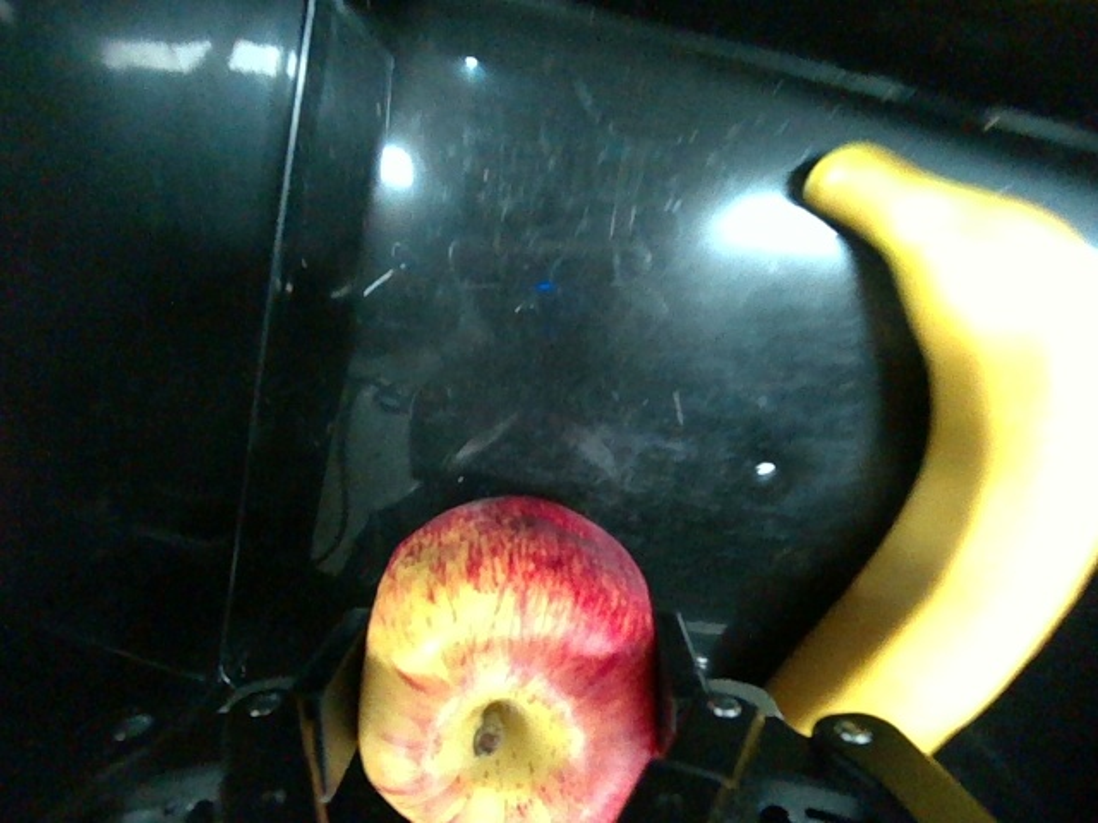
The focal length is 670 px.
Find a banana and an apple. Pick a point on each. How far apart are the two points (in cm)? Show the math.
Banana: at (982, 564), depth: about 15.9 cm
Apple: at (508, 707), depth: about 13.3 cm
Gap across the image: about 11.4 cm
Depth gap = 15.9 - 13.3 = 2.6 cm
Straight-line distance = sqrt(gap across the image^2 + depth gap^2) = sqrt(11.4^2 + 2.6^2) = 11.7 cm
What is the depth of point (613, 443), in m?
0.19
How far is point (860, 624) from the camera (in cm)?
18.0
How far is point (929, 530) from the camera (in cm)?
17.2
